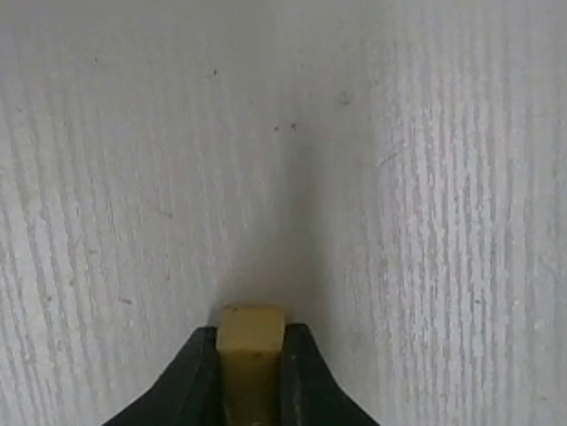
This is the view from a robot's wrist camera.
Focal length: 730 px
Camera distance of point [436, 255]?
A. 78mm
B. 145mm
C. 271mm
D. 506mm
B

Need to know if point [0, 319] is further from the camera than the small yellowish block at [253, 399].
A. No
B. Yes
B

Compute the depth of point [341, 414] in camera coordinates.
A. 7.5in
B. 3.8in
B

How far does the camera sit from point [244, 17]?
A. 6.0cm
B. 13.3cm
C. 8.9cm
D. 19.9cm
B

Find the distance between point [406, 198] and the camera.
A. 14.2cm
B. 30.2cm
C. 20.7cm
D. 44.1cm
A

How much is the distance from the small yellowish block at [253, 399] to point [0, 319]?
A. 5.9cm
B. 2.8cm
A

